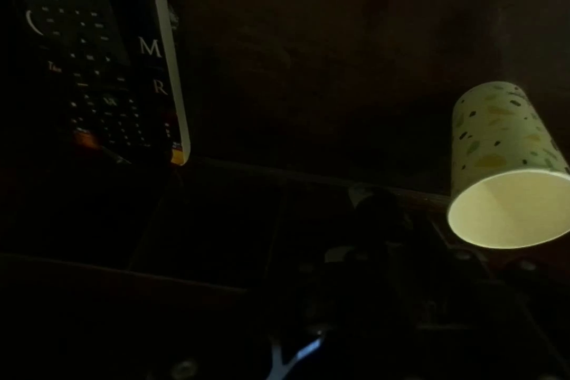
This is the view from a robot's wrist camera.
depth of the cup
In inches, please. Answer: about 11.5 in
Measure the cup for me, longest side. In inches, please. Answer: about 4.8 in
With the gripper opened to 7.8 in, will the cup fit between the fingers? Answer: yes
